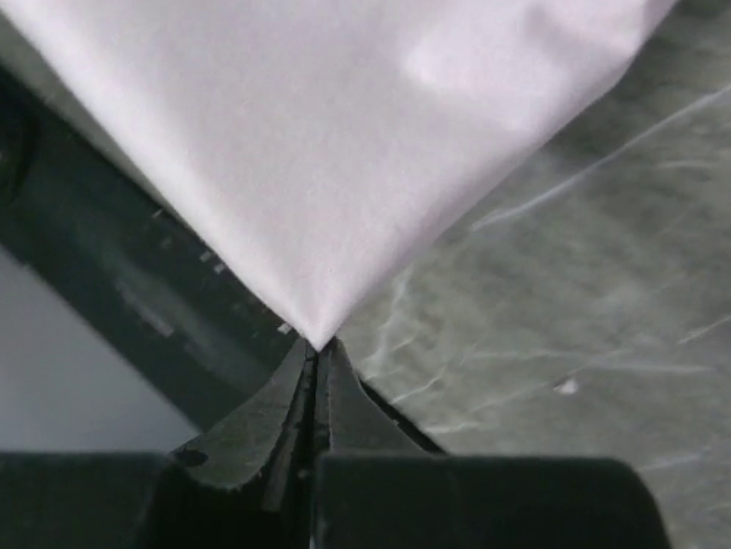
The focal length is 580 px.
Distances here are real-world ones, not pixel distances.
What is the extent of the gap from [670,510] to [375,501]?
10.89 inches

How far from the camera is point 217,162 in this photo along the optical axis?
13.4cm

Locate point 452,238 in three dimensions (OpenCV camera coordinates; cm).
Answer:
(3.9, -1.6, 26.1)

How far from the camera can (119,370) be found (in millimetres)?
400

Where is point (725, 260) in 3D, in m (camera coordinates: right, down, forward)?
(0.132, -0.005, 0.216)

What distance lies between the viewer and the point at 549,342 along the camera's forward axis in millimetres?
257

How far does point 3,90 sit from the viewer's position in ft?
1.179

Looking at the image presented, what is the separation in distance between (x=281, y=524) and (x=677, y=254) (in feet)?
0.688

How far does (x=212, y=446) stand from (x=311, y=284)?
0.059 meters

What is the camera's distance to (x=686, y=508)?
0.253m

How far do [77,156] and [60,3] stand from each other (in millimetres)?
238

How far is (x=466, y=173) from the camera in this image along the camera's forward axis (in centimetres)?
14.8

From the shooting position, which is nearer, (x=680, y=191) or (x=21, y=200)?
(x=680, y=191)

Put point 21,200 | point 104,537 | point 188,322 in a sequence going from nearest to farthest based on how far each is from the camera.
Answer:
point 104,537 < point 188,322 < point 21,200

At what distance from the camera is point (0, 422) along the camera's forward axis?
512 millimetres

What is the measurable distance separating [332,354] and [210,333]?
237mm

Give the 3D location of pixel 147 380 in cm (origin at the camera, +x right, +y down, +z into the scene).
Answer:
(-14.9, 7.3, 38.7)

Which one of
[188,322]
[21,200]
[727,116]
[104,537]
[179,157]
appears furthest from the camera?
[21,200]

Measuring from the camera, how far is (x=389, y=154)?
0.471 ft

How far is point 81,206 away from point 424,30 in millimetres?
285

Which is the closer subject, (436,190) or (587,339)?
(436,190)

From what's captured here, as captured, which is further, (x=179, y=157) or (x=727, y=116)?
(x=727, y=116)

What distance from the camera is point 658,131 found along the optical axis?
212mm
